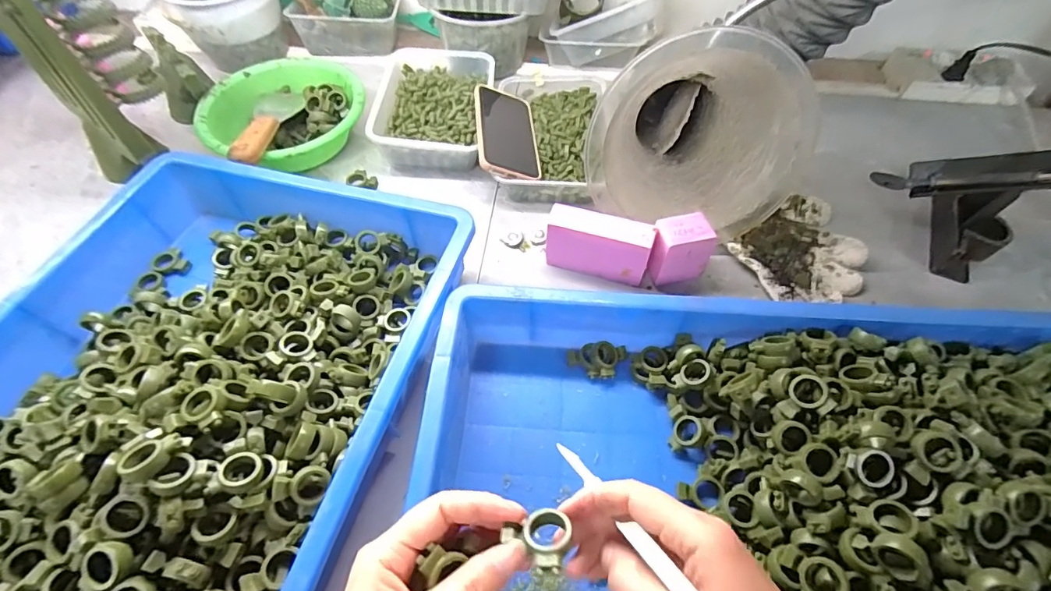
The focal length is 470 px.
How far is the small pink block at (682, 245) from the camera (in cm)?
50.4
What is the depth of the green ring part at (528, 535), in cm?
25.5
